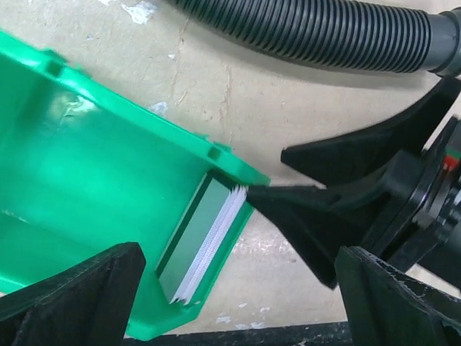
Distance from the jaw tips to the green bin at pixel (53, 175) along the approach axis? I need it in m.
0.097 meters
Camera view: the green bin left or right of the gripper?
left
